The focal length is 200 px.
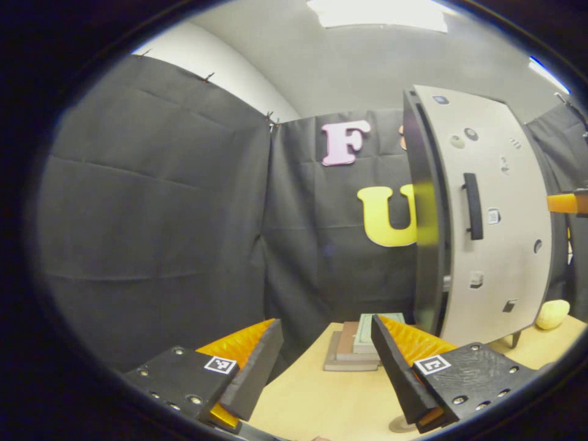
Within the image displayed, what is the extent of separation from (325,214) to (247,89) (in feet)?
5.63

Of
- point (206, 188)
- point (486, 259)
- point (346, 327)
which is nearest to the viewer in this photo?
point (486, 259)

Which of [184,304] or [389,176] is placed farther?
[389,176]

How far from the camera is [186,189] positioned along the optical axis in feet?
2.40

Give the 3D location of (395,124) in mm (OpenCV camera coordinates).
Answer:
(587, -676, 932)

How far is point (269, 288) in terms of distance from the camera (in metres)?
1.05

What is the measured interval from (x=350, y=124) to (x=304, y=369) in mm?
1423

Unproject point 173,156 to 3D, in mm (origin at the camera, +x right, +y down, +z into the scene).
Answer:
(-522, -298, 670)

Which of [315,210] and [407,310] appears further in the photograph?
[315,210]

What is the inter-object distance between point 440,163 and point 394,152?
63.5 cm

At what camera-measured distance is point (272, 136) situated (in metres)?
1.27

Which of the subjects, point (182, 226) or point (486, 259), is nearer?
point (486, 259)

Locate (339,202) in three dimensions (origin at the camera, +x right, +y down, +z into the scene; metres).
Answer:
(0.232, -0.106, 0.979)

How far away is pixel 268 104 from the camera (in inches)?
74.76

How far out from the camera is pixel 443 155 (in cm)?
34.4

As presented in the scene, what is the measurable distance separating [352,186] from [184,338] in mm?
1135

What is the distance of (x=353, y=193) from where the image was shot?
0.96 metres

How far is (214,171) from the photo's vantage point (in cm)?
87.0

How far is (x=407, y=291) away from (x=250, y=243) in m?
0.83

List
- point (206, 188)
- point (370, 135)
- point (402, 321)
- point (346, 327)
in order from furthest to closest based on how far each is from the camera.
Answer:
point (370, 135) → point (206, 188) → point (346, 327) → point (402, 321)

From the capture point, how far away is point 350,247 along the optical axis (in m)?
0.91

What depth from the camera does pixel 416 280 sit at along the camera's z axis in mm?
669

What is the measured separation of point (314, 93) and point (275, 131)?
1.61 meters
